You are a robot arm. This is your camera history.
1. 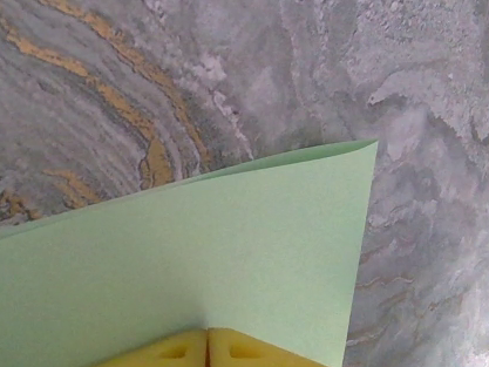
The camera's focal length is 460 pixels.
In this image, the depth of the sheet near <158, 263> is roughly 0.08 metres.
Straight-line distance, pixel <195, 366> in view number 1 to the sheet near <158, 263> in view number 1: 0.02 metres.
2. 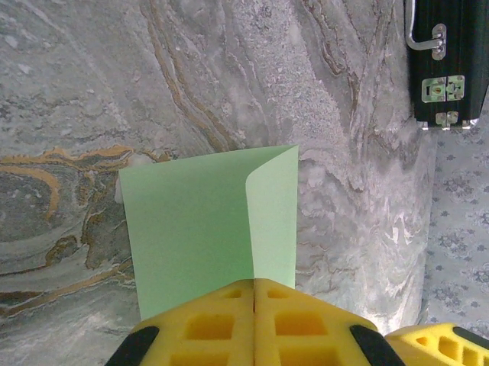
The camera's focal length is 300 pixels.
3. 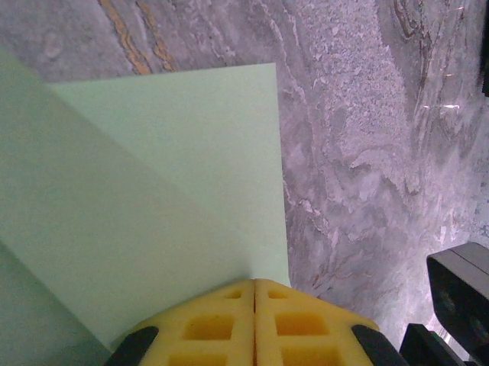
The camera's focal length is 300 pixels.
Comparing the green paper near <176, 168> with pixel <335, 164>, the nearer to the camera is the green paper near <176, 168>.
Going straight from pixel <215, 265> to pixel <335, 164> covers 0.07 metres.
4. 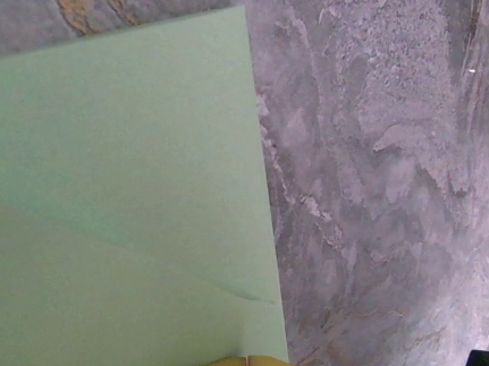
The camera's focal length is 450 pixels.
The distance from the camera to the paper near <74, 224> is 0.06 metres.
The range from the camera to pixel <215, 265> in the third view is 0.08 metres.
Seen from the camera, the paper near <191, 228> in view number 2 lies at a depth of 0.10 metres.
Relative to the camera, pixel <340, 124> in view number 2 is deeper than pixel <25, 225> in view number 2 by 0.15 metres.
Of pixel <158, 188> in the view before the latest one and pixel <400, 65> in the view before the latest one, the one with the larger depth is pixel <400, 65> in the view before the latest one.
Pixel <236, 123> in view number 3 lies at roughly 0.08 metres from the camera.
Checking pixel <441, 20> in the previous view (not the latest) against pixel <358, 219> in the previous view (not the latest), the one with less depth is pixel <358, 219> in the previous view (not the latest).
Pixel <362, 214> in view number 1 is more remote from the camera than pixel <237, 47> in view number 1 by 0.05 metres.
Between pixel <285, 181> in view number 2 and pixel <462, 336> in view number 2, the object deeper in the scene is pixel <462, 336> in view number 2.
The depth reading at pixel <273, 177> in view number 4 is 0.10 metres.
